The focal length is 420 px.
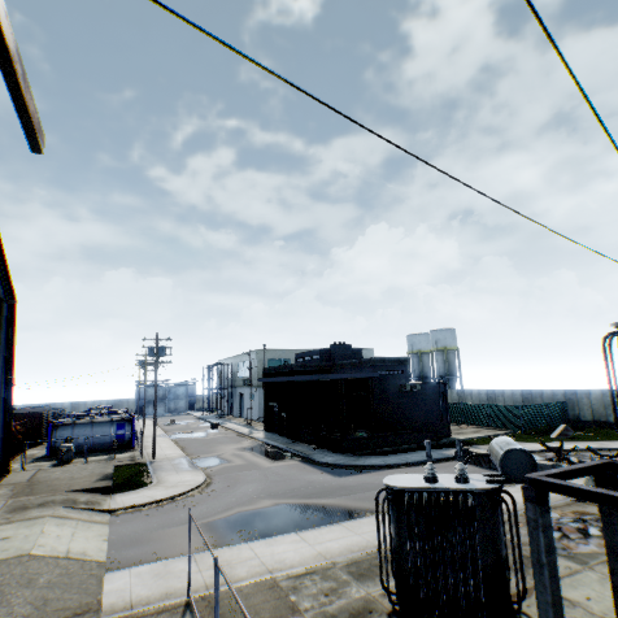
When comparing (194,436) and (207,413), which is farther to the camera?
(207,413)

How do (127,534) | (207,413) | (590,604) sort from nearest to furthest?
(590,604)
(127,534)
(207,413)

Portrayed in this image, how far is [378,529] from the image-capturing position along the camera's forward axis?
10.7 m

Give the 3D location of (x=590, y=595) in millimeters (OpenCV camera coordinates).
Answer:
(7052, 7162, 10276)

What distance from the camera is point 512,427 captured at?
126ft

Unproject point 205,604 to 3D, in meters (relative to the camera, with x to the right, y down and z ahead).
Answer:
(-2.65, 7.68, 10.96)

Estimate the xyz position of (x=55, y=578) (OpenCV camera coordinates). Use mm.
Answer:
(-7298, 7792, 12309)

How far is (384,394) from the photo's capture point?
3476 cm

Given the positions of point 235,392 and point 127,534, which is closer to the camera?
point 127,534

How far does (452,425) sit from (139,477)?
31946 millimetres

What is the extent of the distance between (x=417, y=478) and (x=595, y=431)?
108ft

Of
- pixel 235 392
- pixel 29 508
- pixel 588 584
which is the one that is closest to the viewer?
pixel 588 584

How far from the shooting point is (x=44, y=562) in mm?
13321

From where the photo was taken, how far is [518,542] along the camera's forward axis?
9798 mm

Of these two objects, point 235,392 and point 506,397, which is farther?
point 235,392

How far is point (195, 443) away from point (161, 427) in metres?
19.9

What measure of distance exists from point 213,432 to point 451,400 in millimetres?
30688

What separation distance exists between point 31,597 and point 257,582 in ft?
19.0

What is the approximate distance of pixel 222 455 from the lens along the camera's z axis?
3451 centimetres

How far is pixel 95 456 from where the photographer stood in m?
35.9

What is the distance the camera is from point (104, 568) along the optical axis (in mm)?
13981

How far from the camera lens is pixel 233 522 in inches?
700

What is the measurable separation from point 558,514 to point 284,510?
11260mm
